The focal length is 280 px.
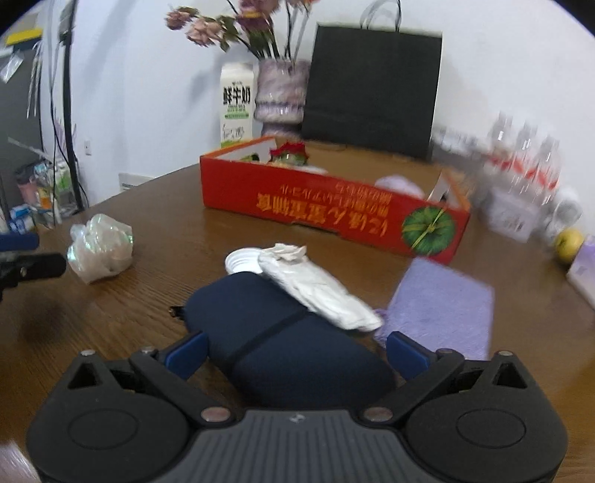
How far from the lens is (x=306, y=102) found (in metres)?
0.480

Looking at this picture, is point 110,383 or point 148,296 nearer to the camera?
point 110,383

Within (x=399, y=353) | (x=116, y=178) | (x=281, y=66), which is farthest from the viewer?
(x=116, y=178)

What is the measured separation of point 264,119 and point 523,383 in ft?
1.939

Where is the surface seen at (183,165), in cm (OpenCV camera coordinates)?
(-39.5, -35.6, 84.9)

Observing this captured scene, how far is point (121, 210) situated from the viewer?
0.347 metres

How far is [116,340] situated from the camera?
0.165m

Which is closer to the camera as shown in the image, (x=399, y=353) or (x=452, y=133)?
(x=399, y=353)

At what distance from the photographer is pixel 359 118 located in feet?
1.479

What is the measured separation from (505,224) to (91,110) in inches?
66.91

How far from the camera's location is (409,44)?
331 mm

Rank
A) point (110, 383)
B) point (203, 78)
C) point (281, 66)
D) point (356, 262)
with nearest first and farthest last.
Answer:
1. point (110, 383)
2. point (356, 262)
3. point (281, 66)
4. point (203, 78)

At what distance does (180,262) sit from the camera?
0.249 m

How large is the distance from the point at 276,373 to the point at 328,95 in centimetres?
50.6

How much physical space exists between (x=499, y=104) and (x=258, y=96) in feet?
1.690

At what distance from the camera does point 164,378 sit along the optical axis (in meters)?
0.069

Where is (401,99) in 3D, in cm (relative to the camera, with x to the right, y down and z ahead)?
(18.1, -29.7, 39.5)

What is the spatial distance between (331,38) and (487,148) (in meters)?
0.350

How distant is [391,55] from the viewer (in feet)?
1.179

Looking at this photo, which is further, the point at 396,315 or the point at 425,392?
the point at 396,315

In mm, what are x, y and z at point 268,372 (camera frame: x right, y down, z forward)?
(-15, 52, 131)

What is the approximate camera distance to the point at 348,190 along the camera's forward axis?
0.897 ft

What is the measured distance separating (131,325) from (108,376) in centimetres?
13.5
